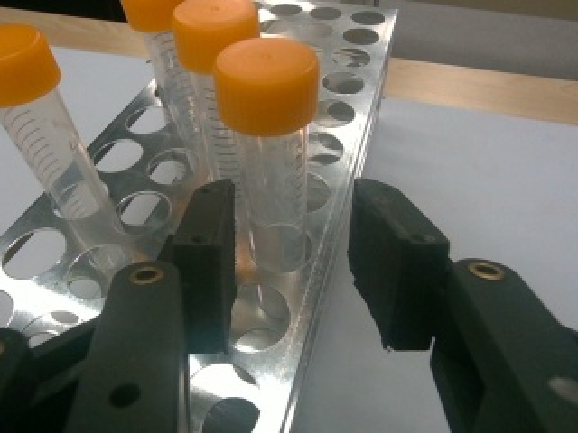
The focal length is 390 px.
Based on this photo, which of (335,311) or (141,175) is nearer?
(141,175)

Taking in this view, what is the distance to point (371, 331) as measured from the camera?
0.590ft

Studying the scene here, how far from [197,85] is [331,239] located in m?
0.06

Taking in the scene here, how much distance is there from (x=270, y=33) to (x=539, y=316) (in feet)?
0.63

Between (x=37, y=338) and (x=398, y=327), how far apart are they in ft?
0.27

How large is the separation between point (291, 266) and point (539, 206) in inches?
7.37

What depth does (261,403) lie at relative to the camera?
0.291ft

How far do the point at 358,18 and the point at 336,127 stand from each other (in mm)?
102

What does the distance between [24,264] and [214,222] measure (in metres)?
0.17

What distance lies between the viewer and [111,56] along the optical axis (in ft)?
1.12

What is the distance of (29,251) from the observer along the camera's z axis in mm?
204

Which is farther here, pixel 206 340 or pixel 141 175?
pixel 141 175

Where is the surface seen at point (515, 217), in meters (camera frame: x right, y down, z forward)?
(0.126, 0.001, 0.226)

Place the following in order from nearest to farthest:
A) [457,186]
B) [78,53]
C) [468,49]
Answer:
1. [457,186]
2. [78,53]
3. [468,49]

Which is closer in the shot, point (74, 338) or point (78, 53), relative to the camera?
point (74, 338)

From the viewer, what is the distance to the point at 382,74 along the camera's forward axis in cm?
18.8

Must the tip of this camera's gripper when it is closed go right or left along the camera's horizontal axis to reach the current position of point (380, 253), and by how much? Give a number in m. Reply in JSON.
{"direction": "right", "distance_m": 0.018}

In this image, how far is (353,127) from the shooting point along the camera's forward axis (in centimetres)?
15.5

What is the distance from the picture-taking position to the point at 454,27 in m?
1.93

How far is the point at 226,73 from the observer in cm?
7.2

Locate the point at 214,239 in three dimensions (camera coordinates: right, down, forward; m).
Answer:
(-0.014, 0.004, 0.075)

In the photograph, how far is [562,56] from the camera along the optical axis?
5.719 feet

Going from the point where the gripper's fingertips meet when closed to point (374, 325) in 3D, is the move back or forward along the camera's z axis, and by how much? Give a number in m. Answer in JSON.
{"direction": "forward", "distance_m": 0.069}

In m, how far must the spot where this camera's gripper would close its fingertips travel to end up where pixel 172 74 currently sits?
0.07

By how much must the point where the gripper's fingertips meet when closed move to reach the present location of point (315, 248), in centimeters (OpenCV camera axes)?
(0.5, 0.3, 0.1)

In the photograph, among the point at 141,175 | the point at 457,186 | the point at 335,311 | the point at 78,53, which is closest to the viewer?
the point at 141,175

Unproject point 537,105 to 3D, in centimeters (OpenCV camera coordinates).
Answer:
(20.1, -9.0, 33.0)
